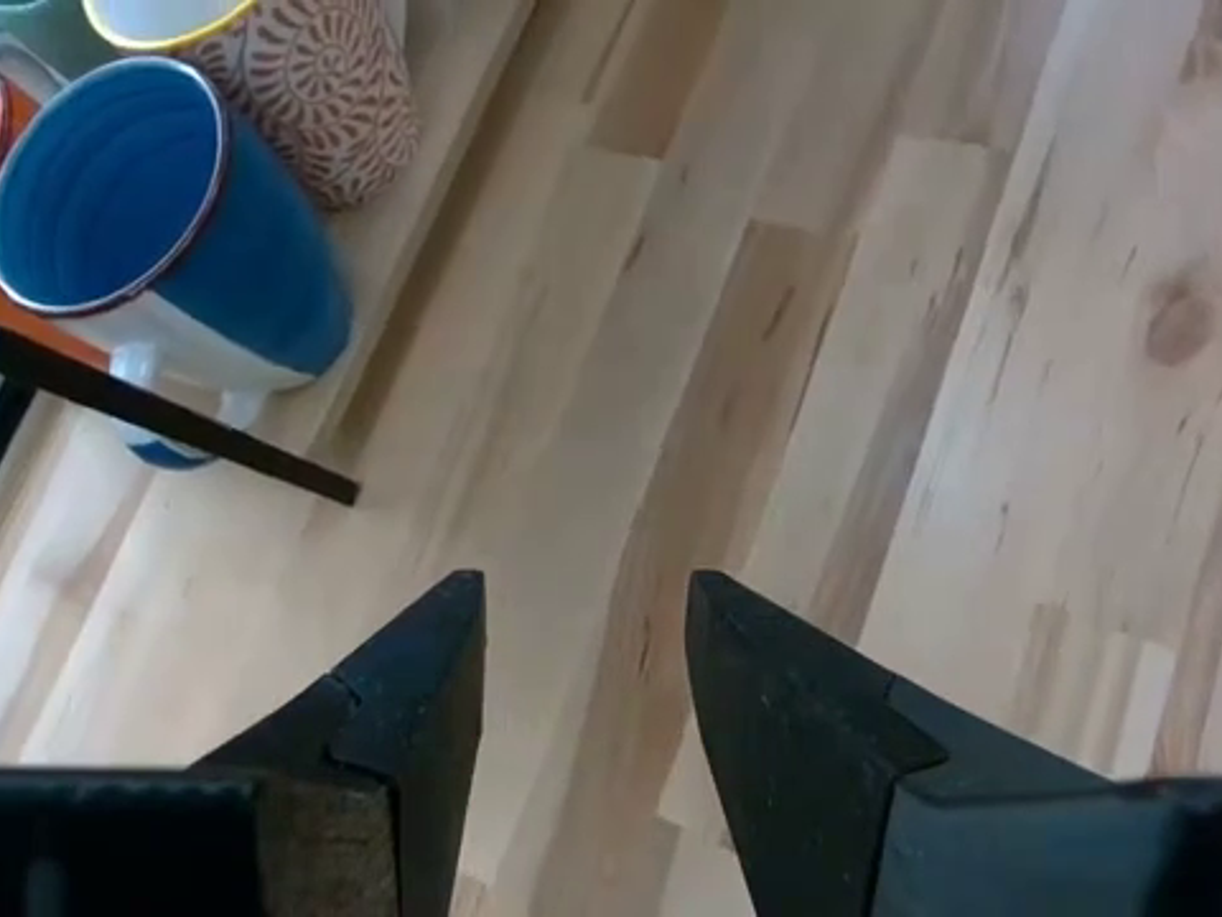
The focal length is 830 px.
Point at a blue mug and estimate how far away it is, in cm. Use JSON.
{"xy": [207, 227], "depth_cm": 22.7}
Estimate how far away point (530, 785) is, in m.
0.30
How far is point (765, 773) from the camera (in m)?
0.08
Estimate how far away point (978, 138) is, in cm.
31.8
